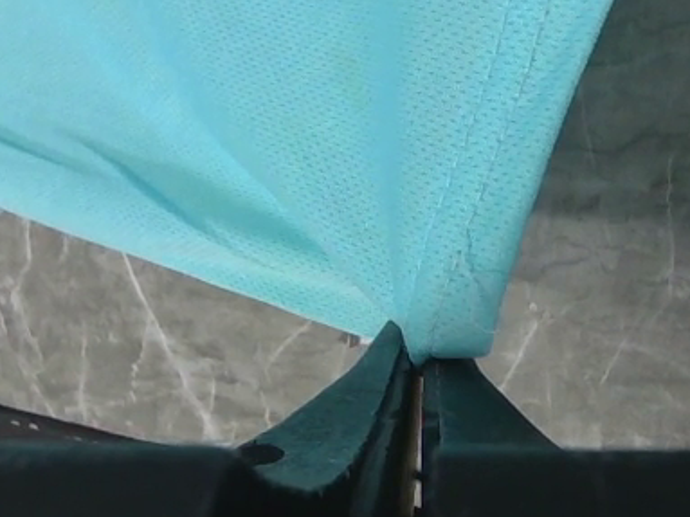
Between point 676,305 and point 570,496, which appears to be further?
point 676,305

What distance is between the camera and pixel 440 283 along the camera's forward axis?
5.13 inches

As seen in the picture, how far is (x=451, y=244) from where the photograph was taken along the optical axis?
0.430 ft

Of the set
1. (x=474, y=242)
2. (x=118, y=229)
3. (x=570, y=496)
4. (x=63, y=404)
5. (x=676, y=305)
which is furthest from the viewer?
(x=63, y=404)

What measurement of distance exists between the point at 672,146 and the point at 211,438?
0.211 meters

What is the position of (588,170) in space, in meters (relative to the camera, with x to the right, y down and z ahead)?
(0.060, -0.022, 0.169)

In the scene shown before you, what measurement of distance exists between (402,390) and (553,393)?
0.395 ft

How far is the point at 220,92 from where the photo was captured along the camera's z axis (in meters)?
0.192

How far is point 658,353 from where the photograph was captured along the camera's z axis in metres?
0.183

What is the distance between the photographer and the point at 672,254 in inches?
6.61

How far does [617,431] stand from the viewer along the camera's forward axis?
0.661 ft

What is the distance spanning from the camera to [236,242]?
0.669ft

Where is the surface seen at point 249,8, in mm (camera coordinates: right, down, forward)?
(-23, -62, 179)

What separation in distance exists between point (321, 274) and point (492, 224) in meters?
0.072

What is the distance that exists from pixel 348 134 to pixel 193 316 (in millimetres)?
115

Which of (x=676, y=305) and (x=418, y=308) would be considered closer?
(x=418, y=308)

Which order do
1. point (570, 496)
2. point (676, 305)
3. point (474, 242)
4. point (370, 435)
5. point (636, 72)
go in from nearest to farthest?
point (570, 496)
point (370, 435)
point (474, 242)
point (636, 72)
point (676, 305)

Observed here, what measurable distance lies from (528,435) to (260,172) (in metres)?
0.129

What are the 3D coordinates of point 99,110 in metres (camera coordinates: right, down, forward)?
(-0.070, -0.043, 0.216)

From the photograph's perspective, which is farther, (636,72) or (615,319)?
(615,319)

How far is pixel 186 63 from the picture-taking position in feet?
0.638

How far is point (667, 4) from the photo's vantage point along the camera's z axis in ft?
0.468

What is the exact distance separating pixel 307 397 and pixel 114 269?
0.274 ft
